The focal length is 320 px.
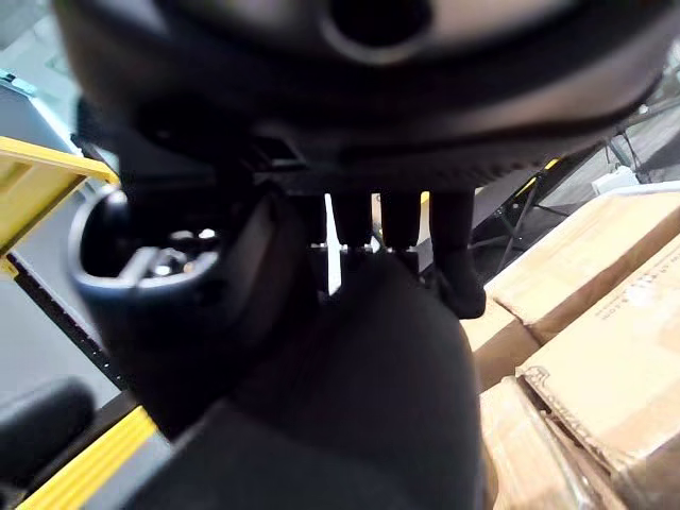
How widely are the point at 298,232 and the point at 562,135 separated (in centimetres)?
5.1

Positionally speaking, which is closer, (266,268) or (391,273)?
(266,268)

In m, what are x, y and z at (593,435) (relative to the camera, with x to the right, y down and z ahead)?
(0.171, 0.121, 0.221)

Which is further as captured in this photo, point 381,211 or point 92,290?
point 381,211

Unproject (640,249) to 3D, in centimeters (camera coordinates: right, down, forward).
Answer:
(29.8, -1.3, 32.4)

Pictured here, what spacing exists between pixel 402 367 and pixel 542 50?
0.06 m

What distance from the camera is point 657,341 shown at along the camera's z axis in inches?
9.42

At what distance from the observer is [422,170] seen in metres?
0.06

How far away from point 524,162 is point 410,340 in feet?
0.14

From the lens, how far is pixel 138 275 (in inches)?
1.73

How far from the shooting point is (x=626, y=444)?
0.20 meters

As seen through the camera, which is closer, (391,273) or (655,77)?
(655,77)

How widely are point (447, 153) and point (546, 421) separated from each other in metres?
0.28

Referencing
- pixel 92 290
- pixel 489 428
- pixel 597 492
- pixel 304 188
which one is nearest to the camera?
pixel 92 290

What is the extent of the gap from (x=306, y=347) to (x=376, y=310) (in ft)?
0.06

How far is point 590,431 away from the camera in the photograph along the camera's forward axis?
22.5 centimetres

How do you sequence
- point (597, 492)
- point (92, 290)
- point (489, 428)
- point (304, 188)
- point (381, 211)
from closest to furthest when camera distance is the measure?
point (92, 290), point (304, 188), point (381, 211), point (597, 492), point (489, 428)

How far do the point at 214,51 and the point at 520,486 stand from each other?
0.30m

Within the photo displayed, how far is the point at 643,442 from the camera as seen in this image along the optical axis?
196mm

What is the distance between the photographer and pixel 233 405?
50mm

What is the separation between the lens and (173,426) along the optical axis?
0.05 meters

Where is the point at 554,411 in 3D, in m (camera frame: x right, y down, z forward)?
(0.166, 0.121, 0.258)

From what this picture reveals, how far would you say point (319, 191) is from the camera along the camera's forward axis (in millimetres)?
72
